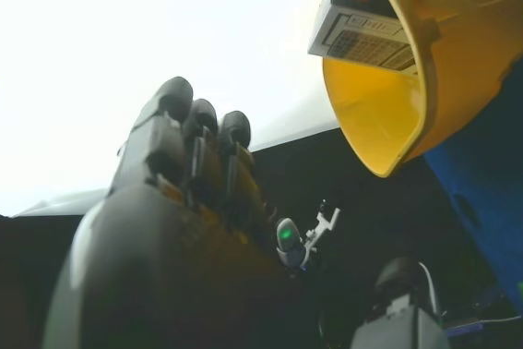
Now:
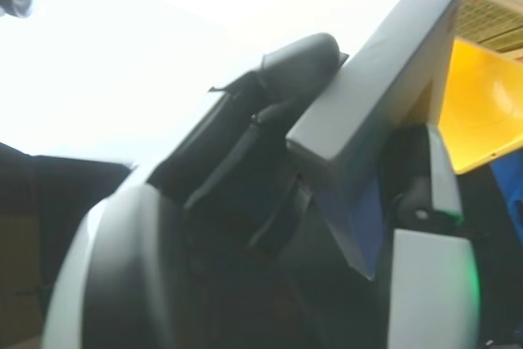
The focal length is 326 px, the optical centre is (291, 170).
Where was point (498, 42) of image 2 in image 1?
[393, 63]
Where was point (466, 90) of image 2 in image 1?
[387, 104]
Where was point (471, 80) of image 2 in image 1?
[390, 95]
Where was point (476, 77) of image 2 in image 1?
[393, 92]
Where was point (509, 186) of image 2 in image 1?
[447, 183]
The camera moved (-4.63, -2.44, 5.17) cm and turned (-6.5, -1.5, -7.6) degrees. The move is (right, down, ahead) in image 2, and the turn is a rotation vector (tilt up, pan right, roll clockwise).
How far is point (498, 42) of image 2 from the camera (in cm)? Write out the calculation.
In image 1: (393, 63)
Lens distortion: too large to triangulate
Estimated depth ≈ 25.7 cm
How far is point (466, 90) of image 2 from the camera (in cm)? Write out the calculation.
In image 1: (387, 104)
Lens distortion: too large to triangulate
Estimated depth ≈ 35.0 cm
